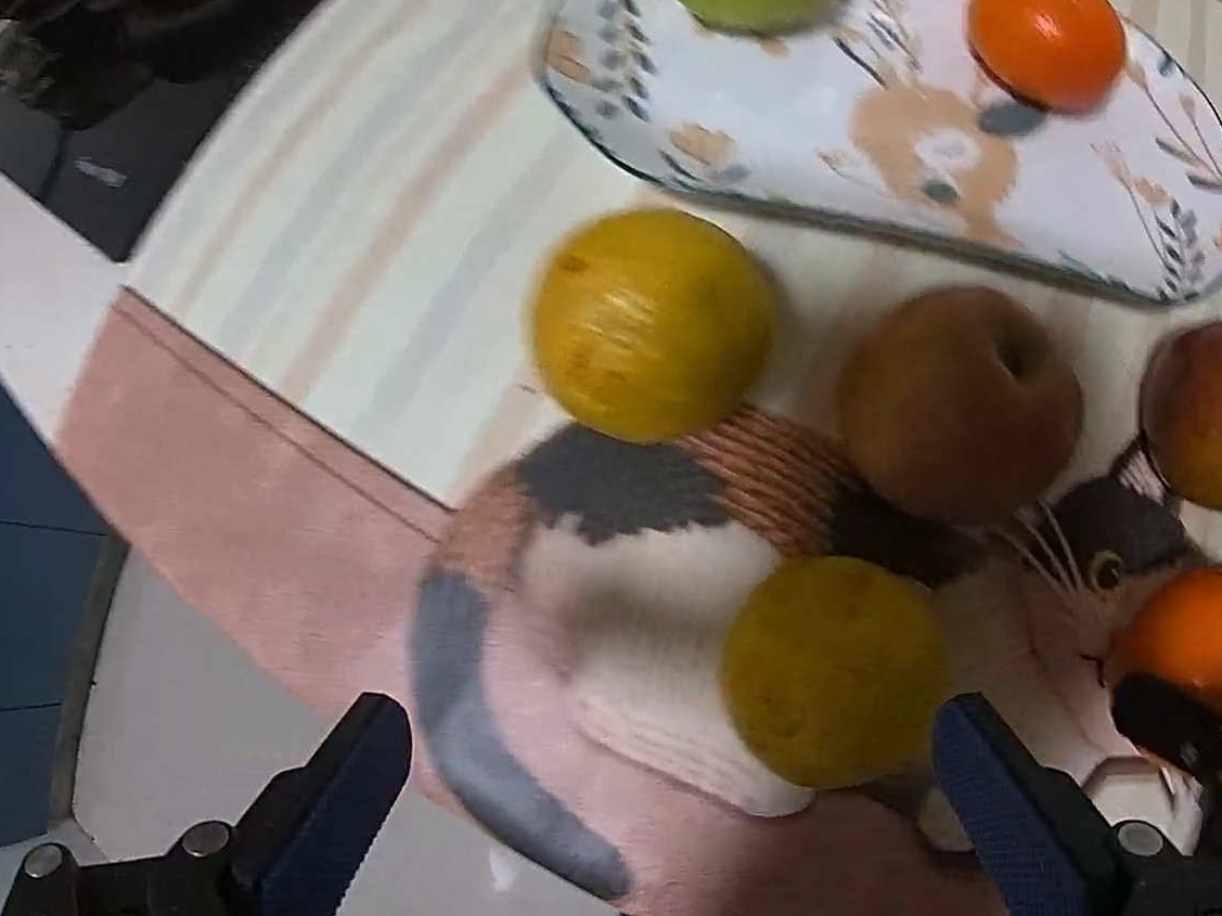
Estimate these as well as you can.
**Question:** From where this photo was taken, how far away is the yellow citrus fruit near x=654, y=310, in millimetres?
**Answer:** Measured from the camera, the yellow citrus fruit near x=654, y=310 is 143mm away.

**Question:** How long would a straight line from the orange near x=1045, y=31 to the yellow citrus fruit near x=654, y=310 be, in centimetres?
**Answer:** The straight-line distance between the orange near x=1045, y=31 and the yellow citrus fruit near x=654, y=310 is 17.8cm.

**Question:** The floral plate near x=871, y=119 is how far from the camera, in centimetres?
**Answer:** The z-distance from the camera to the floral plate near x=871, y=119 is 19.8cm.

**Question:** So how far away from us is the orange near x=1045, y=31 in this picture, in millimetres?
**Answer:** Seen from the camera, the orange near x=1045, y=31 lies at a depth of 156mm.

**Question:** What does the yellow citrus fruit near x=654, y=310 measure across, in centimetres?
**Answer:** The yellow citrus fruit near x=654, y=310 is roughly 5.7cm across.

